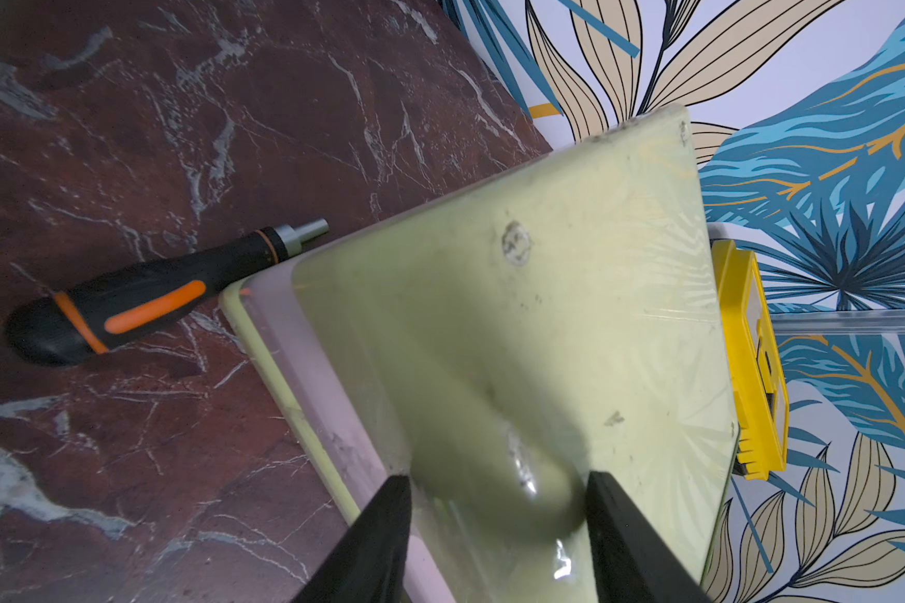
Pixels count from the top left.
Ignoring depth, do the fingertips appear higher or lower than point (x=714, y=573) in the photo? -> Higher.
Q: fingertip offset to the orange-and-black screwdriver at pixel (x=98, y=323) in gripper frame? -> Left by 18.9 centimetres, up by 0.1 centimetres and forward by 7.9 centimetres.
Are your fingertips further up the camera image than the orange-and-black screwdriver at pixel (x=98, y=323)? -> No.
